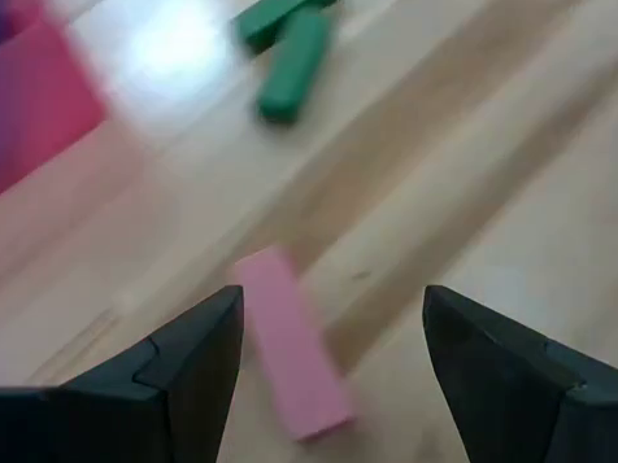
up-down alignment to the loose pink block, tool frame: Down 4.3 centimetres.
sideways move to the loose pink block: Left 1.4 centimetres.
sensor-to-loose pink block distance: 16.5 centimetres.
